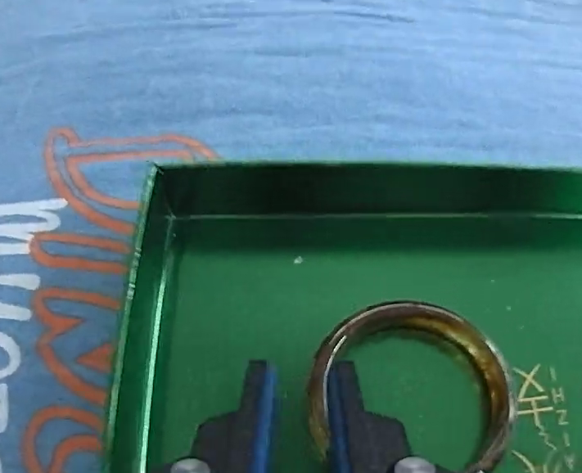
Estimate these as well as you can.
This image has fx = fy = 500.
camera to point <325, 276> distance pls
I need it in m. Roughly 0.206 m from the viewpoint.
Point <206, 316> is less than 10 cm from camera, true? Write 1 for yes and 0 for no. 0
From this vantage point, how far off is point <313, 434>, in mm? Approximately 163 mm.
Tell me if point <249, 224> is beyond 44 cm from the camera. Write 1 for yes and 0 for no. 0
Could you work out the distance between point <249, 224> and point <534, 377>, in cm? Straight line: 13.7 cm.
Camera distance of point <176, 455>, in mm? Roughly 162 mm.
